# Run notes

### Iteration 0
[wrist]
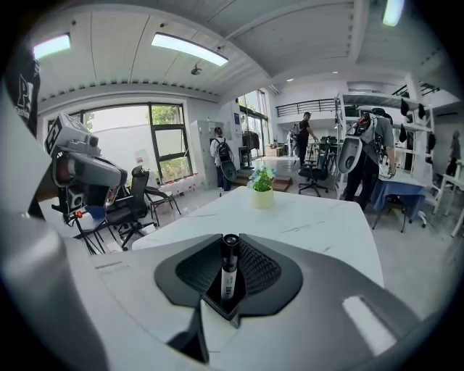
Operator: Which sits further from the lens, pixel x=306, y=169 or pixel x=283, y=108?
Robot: Pixel x=283, y=108

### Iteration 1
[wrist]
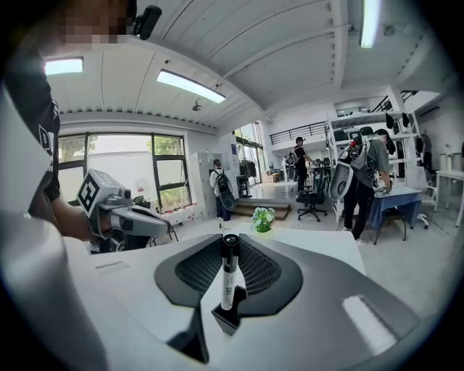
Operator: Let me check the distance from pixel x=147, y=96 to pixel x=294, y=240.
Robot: 296 cm
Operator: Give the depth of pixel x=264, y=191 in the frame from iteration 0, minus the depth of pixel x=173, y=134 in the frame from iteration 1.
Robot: -242 cm
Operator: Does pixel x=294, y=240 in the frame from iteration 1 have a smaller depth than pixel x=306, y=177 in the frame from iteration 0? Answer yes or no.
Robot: Yes
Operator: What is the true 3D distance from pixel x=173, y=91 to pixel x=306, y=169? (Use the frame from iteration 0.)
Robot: 361 cm
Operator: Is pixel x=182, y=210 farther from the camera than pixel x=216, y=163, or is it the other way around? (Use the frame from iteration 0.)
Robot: Pixel x=216, y=163
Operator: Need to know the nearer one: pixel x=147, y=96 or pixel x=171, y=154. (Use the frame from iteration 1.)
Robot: Pixel x=147, y=96
